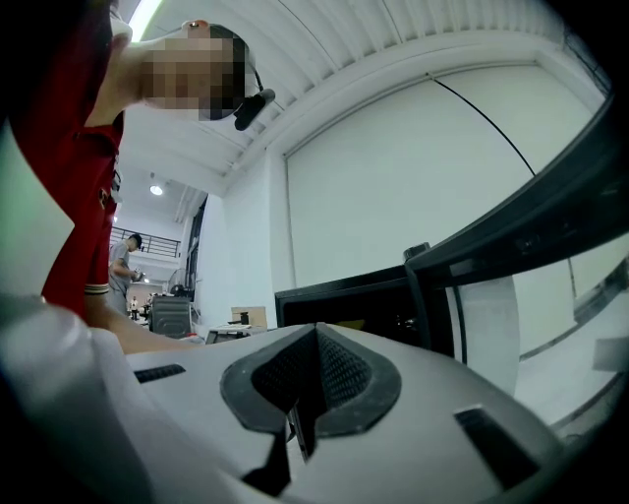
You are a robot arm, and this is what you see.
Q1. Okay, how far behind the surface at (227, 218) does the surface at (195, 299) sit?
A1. 38 cm

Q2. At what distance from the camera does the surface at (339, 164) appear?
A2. 114 cm

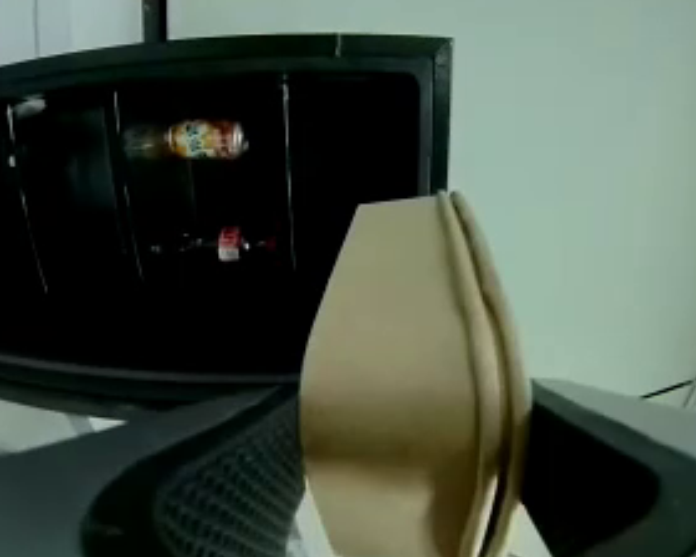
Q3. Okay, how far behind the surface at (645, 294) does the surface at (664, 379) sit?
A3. 25 cm

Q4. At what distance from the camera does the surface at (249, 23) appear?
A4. 77 cm

